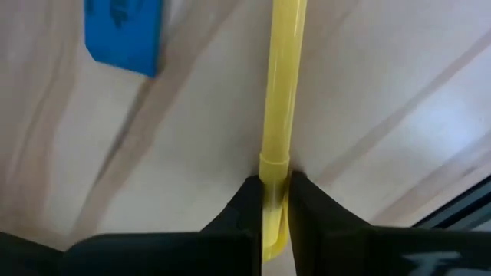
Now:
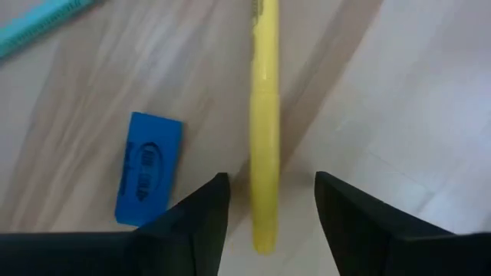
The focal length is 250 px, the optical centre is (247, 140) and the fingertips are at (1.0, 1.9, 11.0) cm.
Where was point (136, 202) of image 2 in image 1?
[111, 26]
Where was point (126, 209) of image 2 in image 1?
[98, 35]
